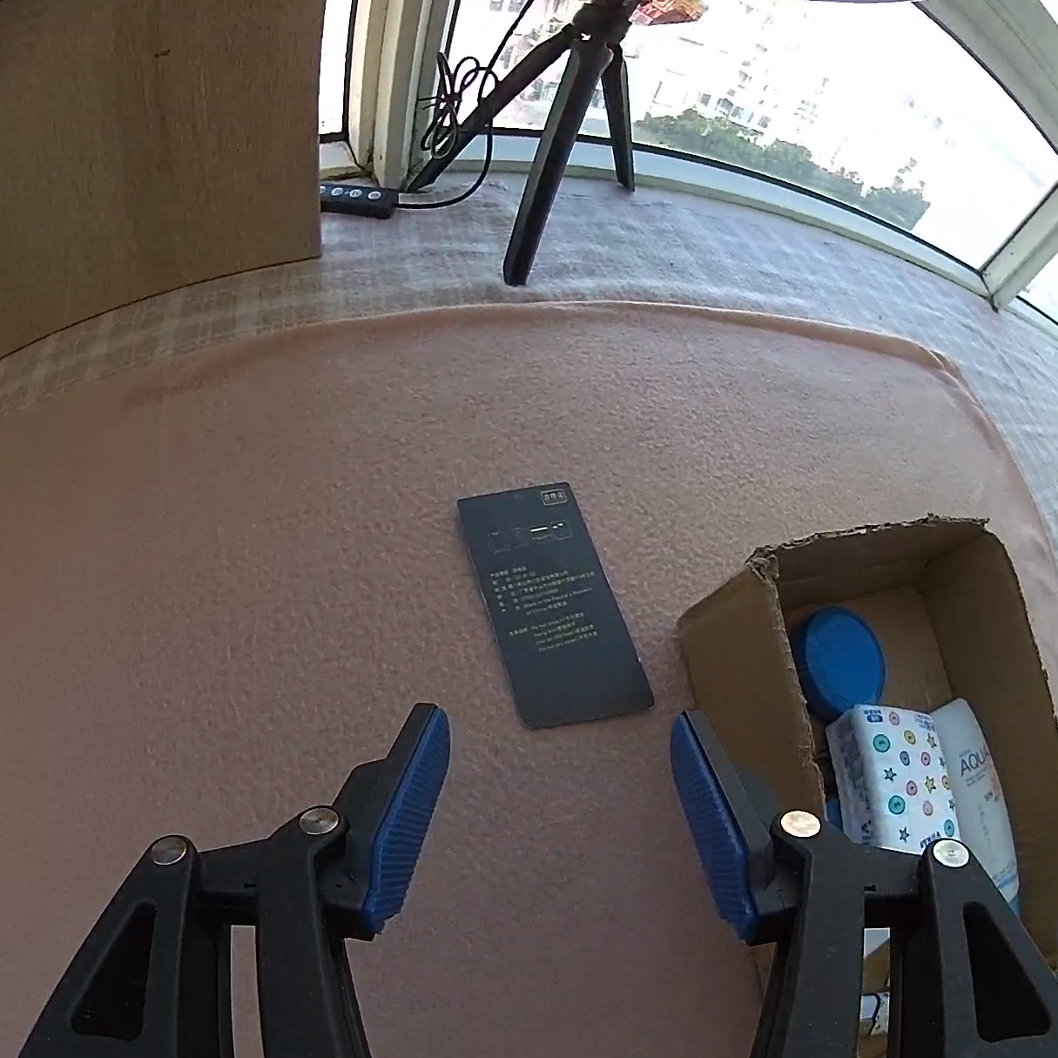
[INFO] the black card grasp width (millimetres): 50
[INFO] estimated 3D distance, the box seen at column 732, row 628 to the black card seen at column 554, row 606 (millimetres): 69
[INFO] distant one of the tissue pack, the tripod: tripod
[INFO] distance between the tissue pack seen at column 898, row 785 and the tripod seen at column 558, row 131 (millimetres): 350
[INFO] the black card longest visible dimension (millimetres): 97
